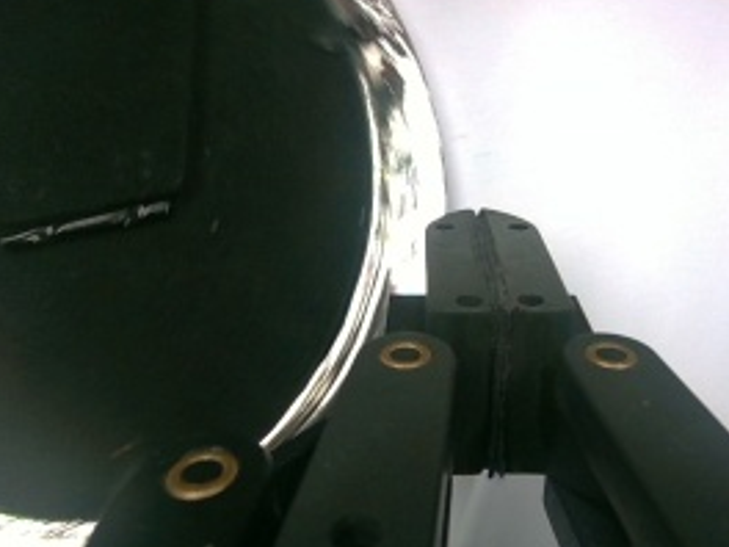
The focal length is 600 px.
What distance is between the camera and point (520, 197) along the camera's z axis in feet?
0.400

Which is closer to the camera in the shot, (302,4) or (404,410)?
(404,410)

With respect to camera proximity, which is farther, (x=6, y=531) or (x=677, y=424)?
(x=6, y=531)

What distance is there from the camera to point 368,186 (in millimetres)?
122

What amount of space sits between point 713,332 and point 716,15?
0.087m

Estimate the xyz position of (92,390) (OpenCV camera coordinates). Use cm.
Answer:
(-5.0, 2.2, 11.8)

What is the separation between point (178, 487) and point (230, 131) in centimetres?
9.0

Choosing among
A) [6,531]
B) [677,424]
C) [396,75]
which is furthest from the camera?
[396,75]

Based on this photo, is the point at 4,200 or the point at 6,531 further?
the point at 4,200

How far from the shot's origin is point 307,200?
0.124 metres

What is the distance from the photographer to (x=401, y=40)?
0.449 ft

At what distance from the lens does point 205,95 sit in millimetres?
136

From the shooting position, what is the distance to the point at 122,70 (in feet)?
0.465

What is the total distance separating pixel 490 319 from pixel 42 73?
0.397ft

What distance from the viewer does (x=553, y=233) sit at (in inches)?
4.71

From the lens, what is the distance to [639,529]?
53 mm

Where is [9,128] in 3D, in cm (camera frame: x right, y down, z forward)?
(-7.6, -3.1, 14.0)

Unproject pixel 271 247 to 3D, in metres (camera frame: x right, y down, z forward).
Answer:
(-0.018, -0.005, 0.122)

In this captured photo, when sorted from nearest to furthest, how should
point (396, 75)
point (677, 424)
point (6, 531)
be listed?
point (677, 424), point (6, 531), point (396, 75)

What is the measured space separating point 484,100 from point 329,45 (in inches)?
1.43

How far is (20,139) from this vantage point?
13.9 cm

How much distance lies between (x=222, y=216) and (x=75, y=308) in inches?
1.31
